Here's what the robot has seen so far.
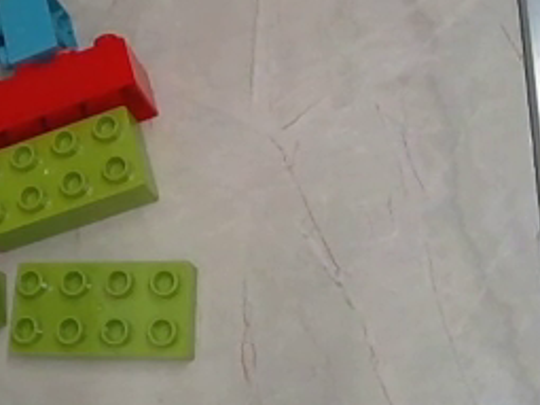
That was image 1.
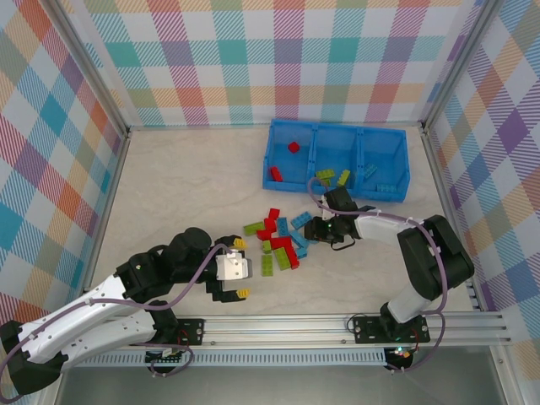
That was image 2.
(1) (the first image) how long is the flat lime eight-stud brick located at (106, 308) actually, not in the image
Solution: 6.4cm.
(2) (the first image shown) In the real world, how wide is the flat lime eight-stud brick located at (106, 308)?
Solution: 3.2cm.
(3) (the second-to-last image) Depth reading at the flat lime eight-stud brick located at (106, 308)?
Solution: 28.0cm.
